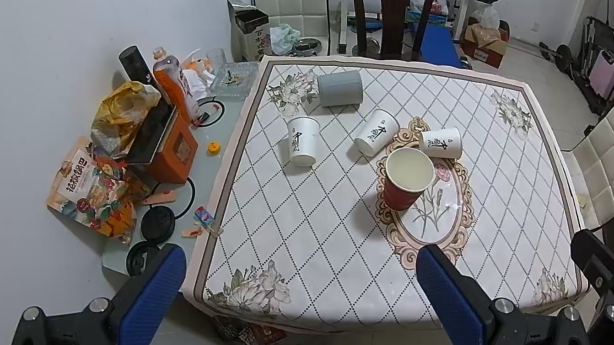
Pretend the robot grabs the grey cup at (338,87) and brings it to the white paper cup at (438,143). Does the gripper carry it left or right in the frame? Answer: Right.
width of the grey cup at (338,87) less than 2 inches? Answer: No.
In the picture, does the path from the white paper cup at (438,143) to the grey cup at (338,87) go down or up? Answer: Up.
